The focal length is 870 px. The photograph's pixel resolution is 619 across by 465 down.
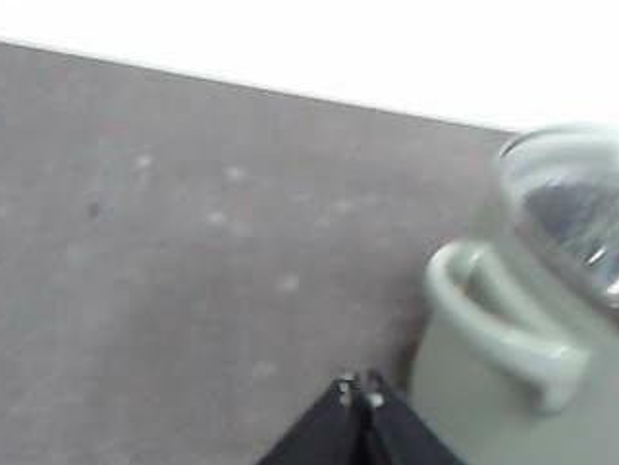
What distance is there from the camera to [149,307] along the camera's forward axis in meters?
0.471

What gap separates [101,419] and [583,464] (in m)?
0.206

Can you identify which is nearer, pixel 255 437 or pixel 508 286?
pixel 508 286

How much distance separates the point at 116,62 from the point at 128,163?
0.207 metres

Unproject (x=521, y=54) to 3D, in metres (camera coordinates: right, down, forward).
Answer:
(0.212, -0.178, 0.865)

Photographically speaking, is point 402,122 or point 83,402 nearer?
point 83,402

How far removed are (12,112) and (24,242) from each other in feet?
0.585

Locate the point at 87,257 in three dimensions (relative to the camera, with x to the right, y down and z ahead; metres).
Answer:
(-0.124, 0.014, 0.500)

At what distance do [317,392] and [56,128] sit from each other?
313 millimetres

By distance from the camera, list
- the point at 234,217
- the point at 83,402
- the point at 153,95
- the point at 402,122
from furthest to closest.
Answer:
the point at 402,122 > the point at 153,95 > the point at 234,217 > the point at 83,402

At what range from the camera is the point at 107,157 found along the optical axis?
2.024 feet

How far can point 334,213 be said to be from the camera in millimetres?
621

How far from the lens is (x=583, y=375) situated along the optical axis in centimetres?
29.0

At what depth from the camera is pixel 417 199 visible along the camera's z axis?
0.672 meters

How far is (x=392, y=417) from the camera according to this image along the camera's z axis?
112 mm

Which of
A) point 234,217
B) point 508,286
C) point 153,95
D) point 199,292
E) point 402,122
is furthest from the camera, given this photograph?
point 402,122

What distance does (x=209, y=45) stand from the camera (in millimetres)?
812

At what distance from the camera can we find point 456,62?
0.859m

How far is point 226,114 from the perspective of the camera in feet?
2.418

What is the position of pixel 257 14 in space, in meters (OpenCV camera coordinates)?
(-0.048, -0.200, 0.805)

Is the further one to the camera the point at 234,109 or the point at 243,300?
the point at 234,109

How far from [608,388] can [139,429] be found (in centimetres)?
20.5

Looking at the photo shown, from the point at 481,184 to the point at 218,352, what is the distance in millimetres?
352
